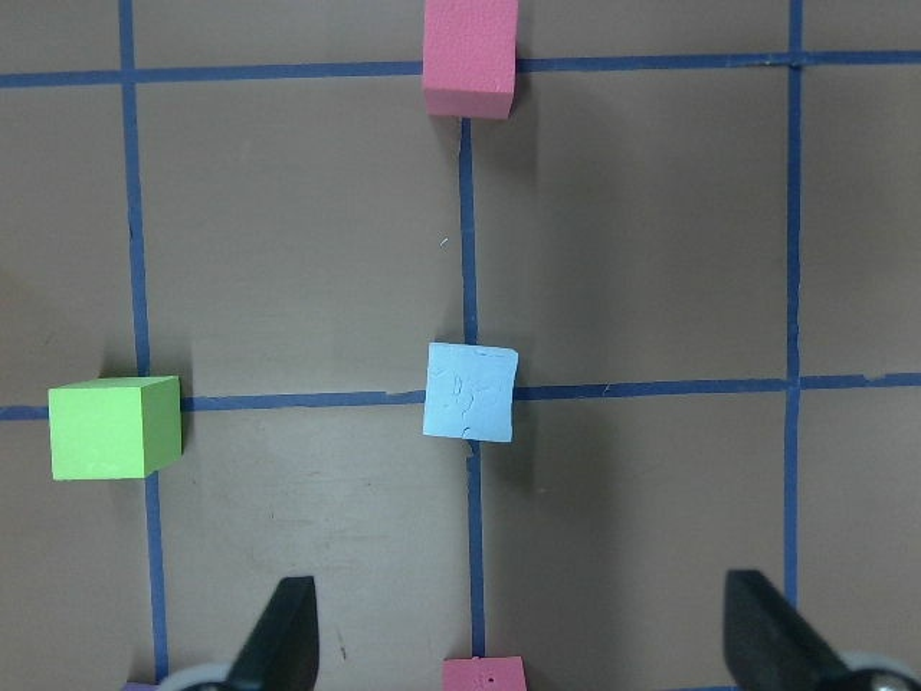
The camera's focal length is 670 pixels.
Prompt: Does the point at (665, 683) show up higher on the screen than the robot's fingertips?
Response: No

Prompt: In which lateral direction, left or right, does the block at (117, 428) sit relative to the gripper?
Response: Left

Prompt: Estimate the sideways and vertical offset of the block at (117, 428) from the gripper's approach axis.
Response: Left by 247 mm, down by 28 mm

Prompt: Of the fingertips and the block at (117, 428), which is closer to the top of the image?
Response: The block at (117, 428)

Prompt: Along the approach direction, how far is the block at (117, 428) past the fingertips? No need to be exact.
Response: 288 mm

